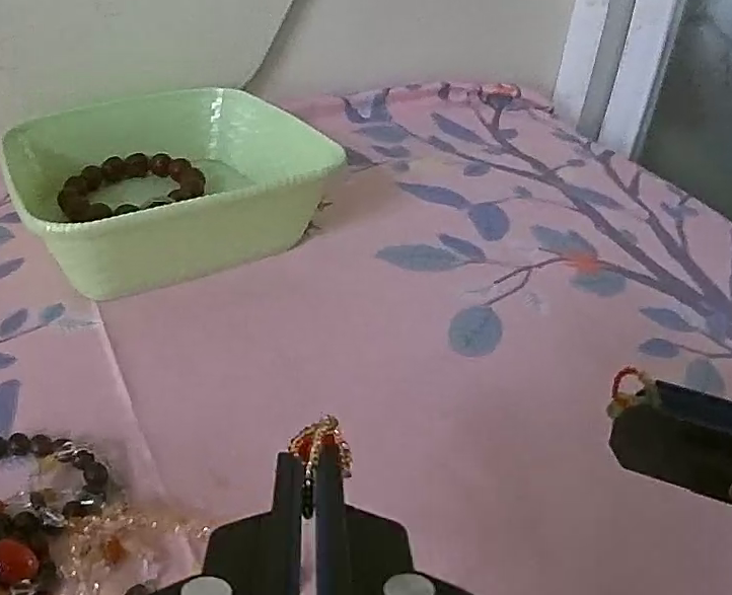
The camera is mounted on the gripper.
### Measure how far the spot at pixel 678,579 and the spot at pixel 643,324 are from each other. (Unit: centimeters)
16.0 centimeters

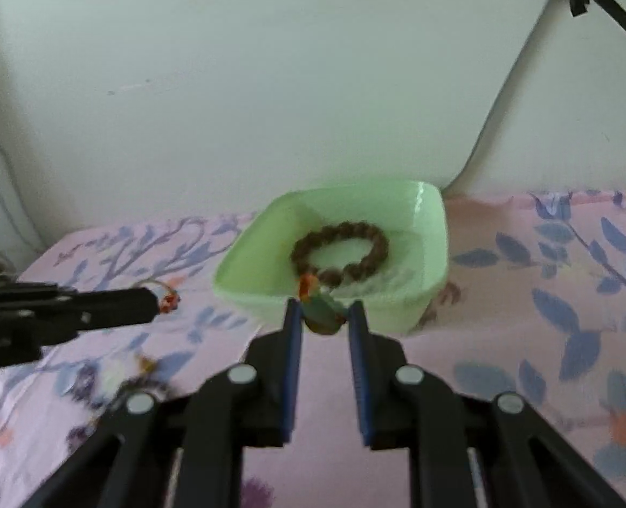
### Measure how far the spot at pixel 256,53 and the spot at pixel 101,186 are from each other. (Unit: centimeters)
37.4 centimeters

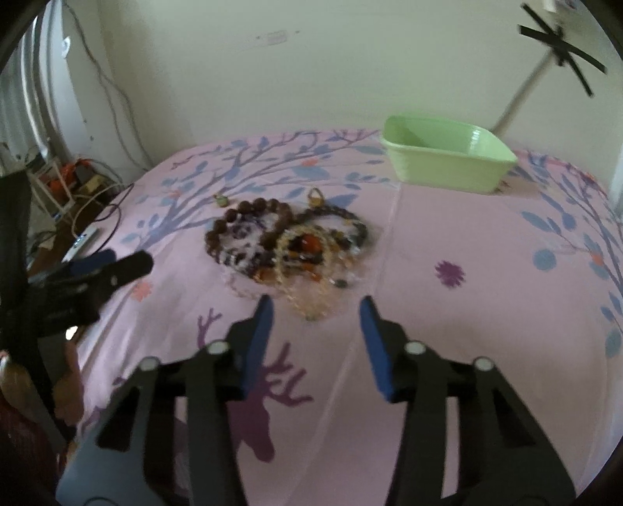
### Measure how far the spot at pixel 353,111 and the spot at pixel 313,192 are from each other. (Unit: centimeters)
21.6 centimeters

